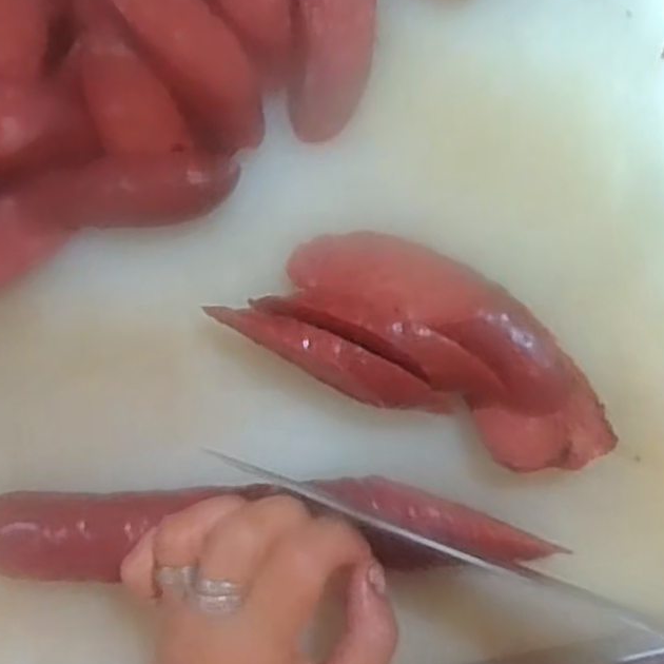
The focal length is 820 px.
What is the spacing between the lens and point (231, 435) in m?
0.341

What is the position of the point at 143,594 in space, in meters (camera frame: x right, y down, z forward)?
(-0.067, 0.094, 0.290)

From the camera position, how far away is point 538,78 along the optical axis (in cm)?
35.2

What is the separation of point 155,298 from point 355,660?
169 mm

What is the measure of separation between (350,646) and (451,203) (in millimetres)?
179

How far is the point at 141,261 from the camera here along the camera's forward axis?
1.172ft

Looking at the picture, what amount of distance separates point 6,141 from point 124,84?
51 mm

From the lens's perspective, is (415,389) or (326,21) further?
(326,21)

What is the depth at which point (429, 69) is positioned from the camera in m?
0.351

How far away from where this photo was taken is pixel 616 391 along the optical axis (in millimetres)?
335

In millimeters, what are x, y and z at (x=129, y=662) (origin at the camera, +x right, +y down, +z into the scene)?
(-84, 136, 334)

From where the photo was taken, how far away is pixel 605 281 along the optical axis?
33.9cm

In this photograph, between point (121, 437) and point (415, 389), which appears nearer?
point (415, 389)

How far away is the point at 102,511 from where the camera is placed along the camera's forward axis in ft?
1.029

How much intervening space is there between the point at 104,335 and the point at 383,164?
0.459 feet

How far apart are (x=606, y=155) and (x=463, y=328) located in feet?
0.347

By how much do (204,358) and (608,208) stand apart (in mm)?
181

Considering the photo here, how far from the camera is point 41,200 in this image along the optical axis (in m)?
0.347

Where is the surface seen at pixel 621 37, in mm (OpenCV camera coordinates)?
(124, -126, 355)

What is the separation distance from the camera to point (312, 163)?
35.4 cm
